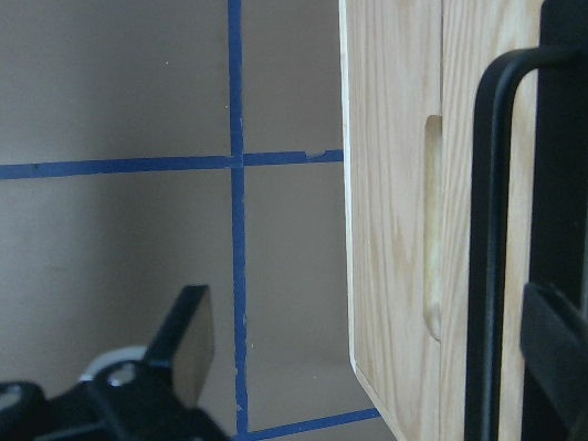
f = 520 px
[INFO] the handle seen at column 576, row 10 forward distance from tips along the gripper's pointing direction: 1.3 inches.
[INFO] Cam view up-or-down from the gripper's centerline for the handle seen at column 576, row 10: Up.
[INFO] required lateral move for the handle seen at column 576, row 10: Right.
